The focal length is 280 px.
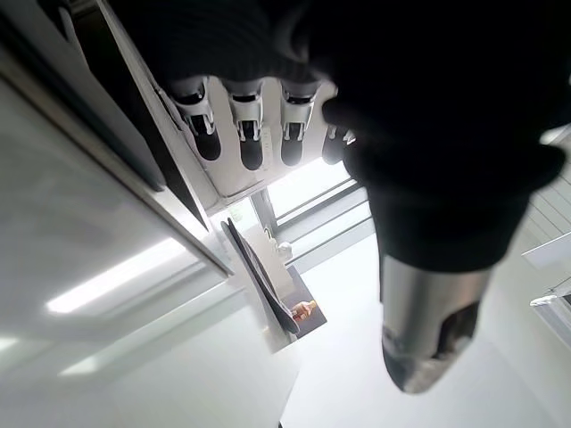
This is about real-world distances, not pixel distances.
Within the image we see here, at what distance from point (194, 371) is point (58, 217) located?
100 mm

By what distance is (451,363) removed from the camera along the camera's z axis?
78 mm

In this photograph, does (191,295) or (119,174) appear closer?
(119,174)

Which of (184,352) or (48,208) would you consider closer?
(48,208)

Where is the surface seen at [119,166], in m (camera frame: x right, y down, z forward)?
(-0.056, -0.020, 0.090)

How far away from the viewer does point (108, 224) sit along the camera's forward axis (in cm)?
9.7

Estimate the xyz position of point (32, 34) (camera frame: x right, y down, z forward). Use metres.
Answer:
(-0.058, -0.044, 0.061)

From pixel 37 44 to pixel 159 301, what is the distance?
0.357 feet

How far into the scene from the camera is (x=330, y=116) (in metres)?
0.062

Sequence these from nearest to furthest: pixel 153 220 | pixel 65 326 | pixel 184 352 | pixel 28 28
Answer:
1. pixel 28 28
2. pixel 65 326
3. pixel 153 220
4. pixel 184 352

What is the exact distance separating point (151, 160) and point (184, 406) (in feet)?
0.344

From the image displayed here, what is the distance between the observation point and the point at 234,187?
0.869 meters

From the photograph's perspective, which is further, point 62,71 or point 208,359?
point 208,359

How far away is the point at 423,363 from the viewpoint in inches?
2.98

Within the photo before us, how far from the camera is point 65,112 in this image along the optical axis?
70 mm

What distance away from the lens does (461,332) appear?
7.1cm

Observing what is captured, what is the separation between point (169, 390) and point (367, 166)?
120 mm

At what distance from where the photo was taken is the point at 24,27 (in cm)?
5.9

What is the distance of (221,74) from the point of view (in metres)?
0.079

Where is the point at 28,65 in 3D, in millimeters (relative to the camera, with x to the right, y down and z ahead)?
(-58, -36, 60)

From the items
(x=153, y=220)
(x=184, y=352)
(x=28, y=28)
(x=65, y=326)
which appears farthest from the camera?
(x=184, y=352)

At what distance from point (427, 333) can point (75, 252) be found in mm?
105

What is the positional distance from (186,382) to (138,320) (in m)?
0.039
